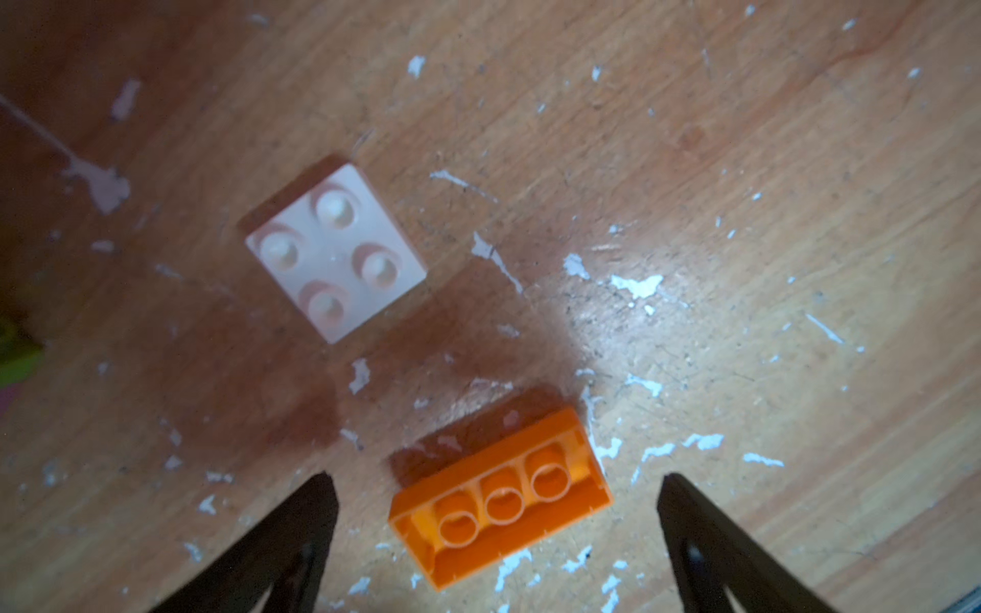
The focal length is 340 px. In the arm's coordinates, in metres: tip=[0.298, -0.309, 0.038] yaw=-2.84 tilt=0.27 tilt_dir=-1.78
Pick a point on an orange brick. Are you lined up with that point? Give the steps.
Orange brick: pixel (498, 501)
Going straight down, the gripper lands at: (491, 461)
Gap right in the image ≈ 0.003 m
Gap up in the image ≈ -0.014 m
Image right, in the arm's axes = (cos(yaw), sin(yaw)) = (cos(-2.84), sin(-2.84)) = (-0.955, -0.297)
Image up, in the arm's axes = (-sin(yaw), cos(yaw)) = (0.297, -0.955)
Move = gap right × image right + gap up × image up = 0.003 × (-0.955, -0.297) + (-0.014) × (0.297, -0.955) = (-0.007, 0.012) m
Goal = tip + move = (0.298, -0.309) + (-0.007, 0.012) = (0.291, -0.297) m
Distance to move = √((-0.007)² + 0.012²) = 0.014 m
Lined up (within 0.02 m)? 0.014 < 0.02, so yes
